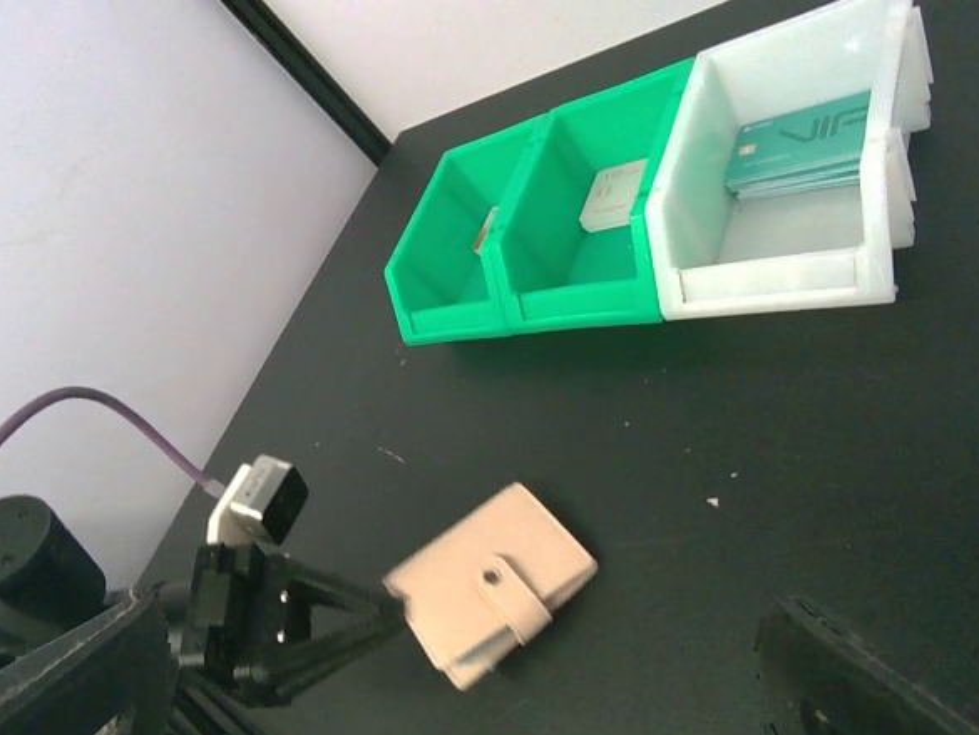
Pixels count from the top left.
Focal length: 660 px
Input: Which direction must the white bin @ (x=732, y=241) be moved, horizontally, to be centred in the photograph?
Output: left
Input: The gripper should steer clear of the teal credit card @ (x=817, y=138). Does that mean moving down or up in the image?
Output: down
Input: In the camera image, which side of the teal credit card is the gripper on: left or right?
Output: left
